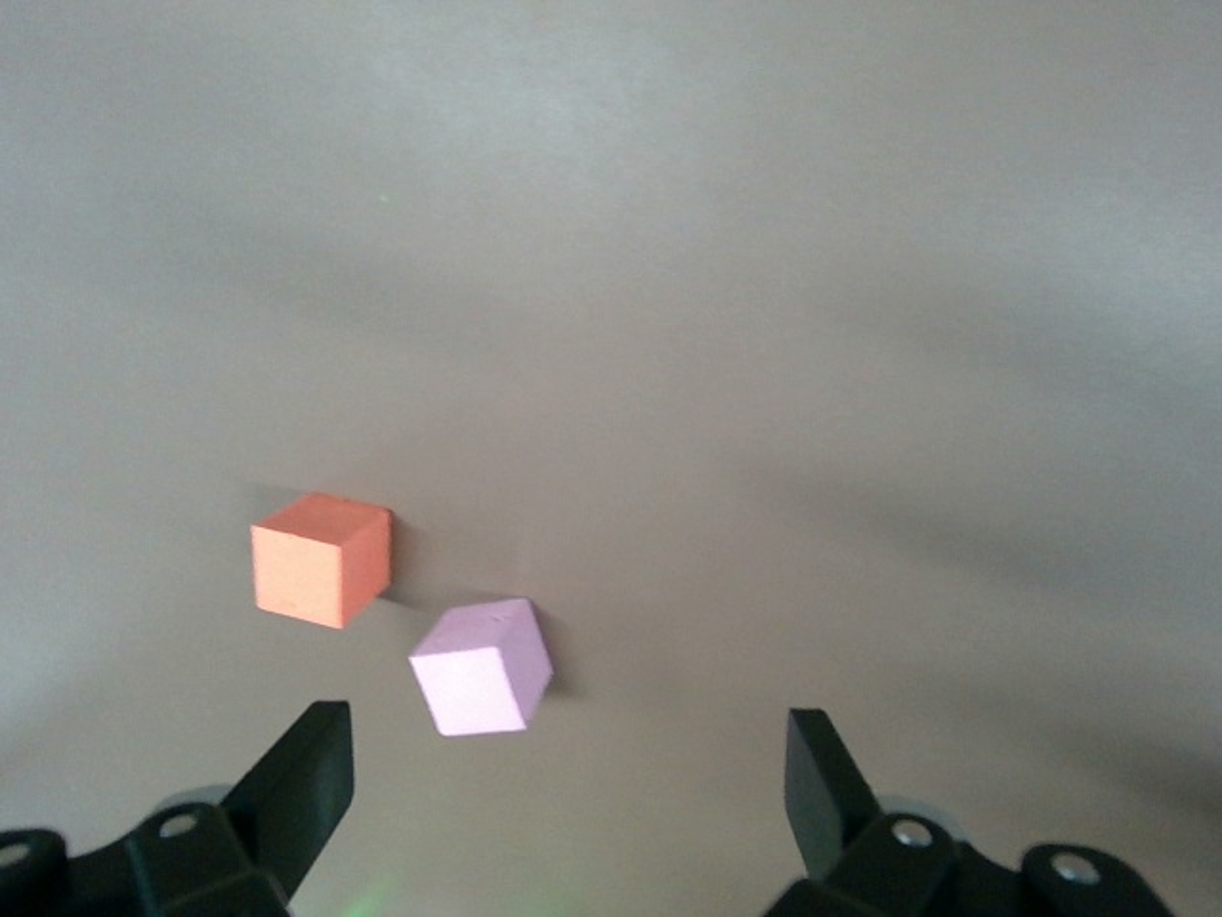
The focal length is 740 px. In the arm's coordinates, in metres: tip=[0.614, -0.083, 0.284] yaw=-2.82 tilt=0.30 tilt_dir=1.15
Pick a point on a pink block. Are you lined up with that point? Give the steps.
Pink block: at (482, 667)
Going straight down, the gripper lands at: (699, 425)
Error right in the image ~ -0.124 m
Error up in the image ~ -0.142 m
Image right, in the arm's axes = (cos(yaw), sin(yaw)) = (cos(-2.82), sin(-2.82)) = (-0.949, -0.316)
Image up, in the arm's axes = (-sin(yaw), cos(yaw)) = (0.316, -0.949)
Move = error right * image right + error up * image up = -0.124 * (-0.949, -0.316) + (-0.142) * (0.316, -0.949) = (0.073, 0.174) m
Target = tip + move = (0.614, -0.083) + (0.073, 0.174) = (0.687, 0.091) m
Distance to move = sqrt(0.073**2 + 0.174**2) = 0.189 m
Lined up (within 0.02 m)? 0.189 >= 0.02, so no
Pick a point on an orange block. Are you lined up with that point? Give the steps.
Orange block: at (319, 553)
Going straight down, the gripper lands at: (699, 425)
Error right in the image ~ -0.224 m
Error up in the image ~ -0.073 m
Image right, in the arm's axes = (cos(yaw), sin(yaw)) = (cos(-2.82), sin(-2.82)) = (-0.949, -0.316)
Image up, in the arm's axes = (-sin(yaw), cos(yaw)) = (0.316, -0.949)
Move = error right * image right + error up * image up = -0.224 * (-0.949, -0.316) + (-0.073) * (0.316, -0.949) = (0.190, 0.140) m
Target = tip + move = (0.614, -0.083) + (0.190, 0.140) = (0.804, 0.057) m
Distance to move = sqrt(0.190**2 + 0.140**2) = 0.236 m
Lined up (within 0.02 m)? 0.236 >= 0.02, so no
